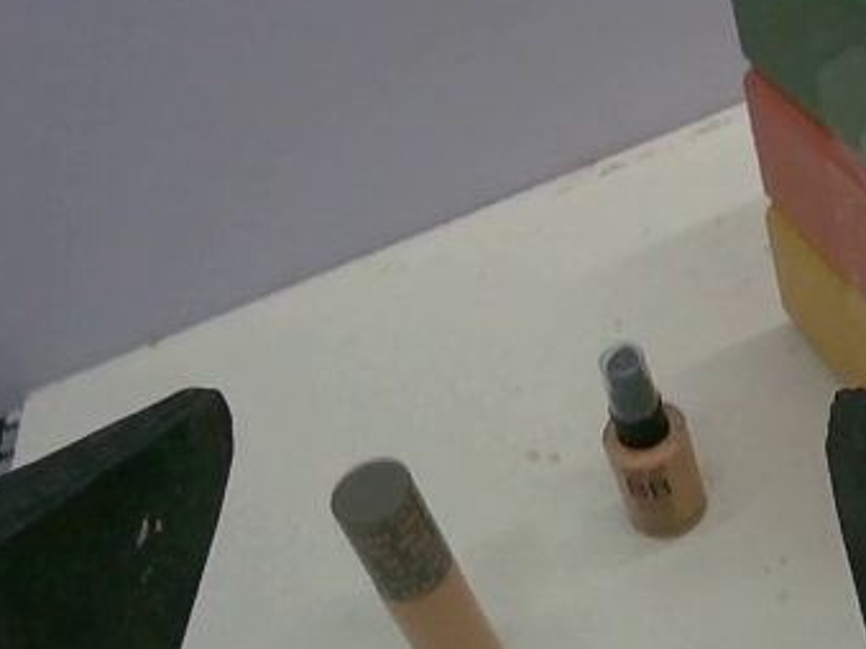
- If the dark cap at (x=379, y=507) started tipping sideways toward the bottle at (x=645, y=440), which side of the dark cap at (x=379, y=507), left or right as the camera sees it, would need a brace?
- Right
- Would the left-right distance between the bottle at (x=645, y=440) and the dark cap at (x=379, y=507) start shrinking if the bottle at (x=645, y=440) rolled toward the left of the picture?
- Yes
